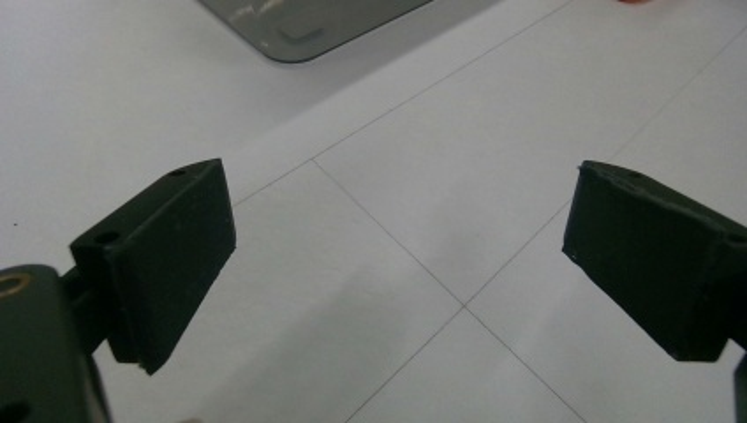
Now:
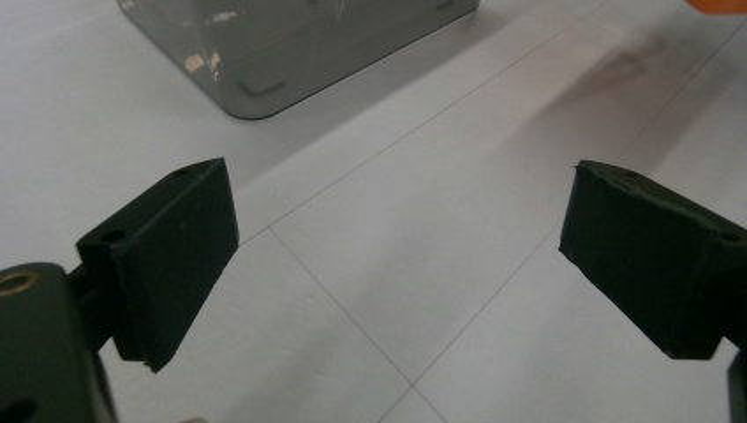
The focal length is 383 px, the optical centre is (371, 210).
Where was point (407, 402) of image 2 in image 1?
[465, 324]
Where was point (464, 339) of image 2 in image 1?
[520, 265]
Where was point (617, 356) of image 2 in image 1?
hidden
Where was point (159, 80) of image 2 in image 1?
[197, 29]
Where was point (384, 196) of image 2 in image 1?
[429, 132]
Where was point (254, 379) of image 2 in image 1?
[305, 299]
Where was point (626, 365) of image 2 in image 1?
hidden
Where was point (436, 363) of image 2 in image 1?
[492, 288]
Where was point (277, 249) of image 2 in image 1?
[322, 180]
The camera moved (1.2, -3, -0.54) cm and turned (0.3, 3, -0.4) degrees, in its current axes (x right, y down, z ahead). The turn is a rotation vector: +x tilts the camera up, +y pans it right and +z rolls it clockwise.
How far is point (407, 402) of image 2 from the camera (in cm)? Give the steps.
Match in image 1: (465, 324)
Lens distortion: small
Corrected for the turn = (465, 324) rotated by (-0.3, -3, 0.4) degrees = (443, 325)
Parallax in y = 325 - 402 = -77 px
Pixels from centre = 325 - 210 = 115 px
Depth = (focal length × move down - pixels from centre × move ahead) / parallax = (383 × (-3) - 115 × (-0.54)) / (-77) = (-1149 - (-62.1)) / (-77) = -1086.9 / (-77) = 14.1 cm
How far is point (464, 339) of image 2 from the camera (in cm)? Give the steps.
Match in image 1: (520, 265)
Lens distortion: small
Corrected for the turn = (520, 265) rotated by (-0.3, -3, 0.4) degrees = (497, 267)
Parallax in y = 267 - 339 = -72 px
Pixels from centre = 267 - 210 = 57 px
Depth = (focal length × move down - pixels from centre × move ahead) / parallax = (383 × (-3) - 57 × (-0.54)) / (-72) = (-1149 - (-30.78)) / (-72) = -1118.22 / (-72) = 15.5 cm
